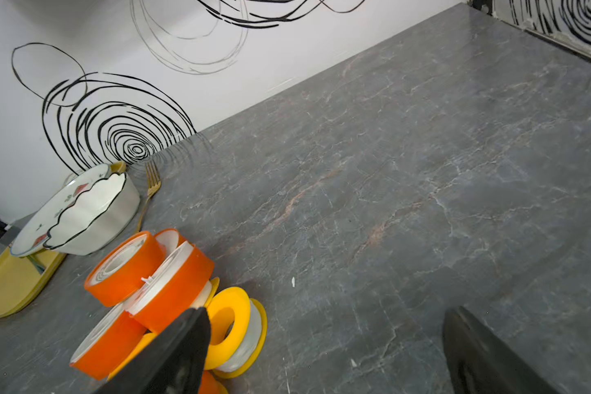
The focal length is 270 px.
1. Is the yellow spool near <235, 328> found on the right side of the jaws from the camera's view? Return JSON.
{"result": false}
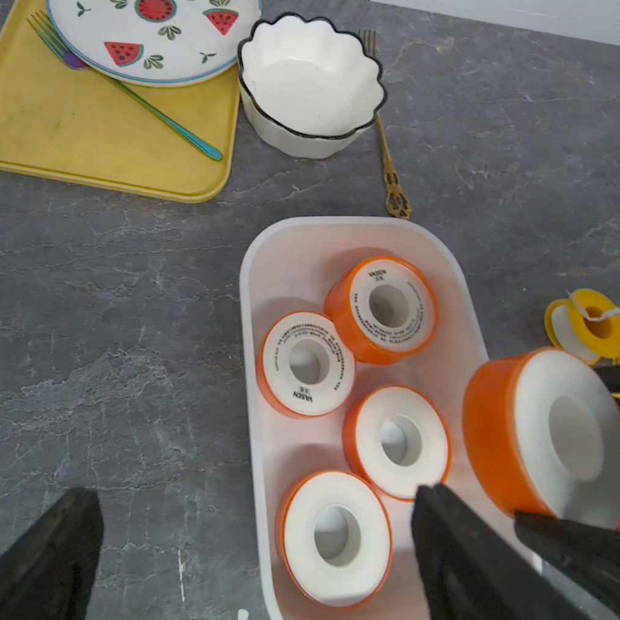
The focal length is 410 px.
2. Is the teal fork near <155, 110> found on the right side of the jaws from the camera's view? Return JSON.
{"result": false}
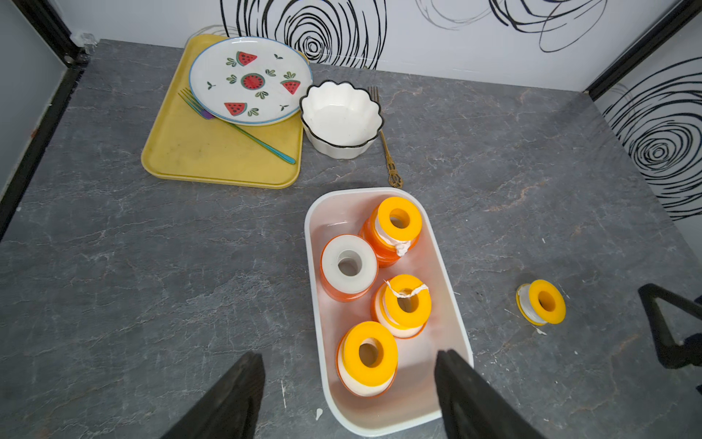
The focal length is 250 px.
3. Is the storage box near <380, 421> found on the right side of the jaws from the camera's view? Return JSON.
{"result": true}
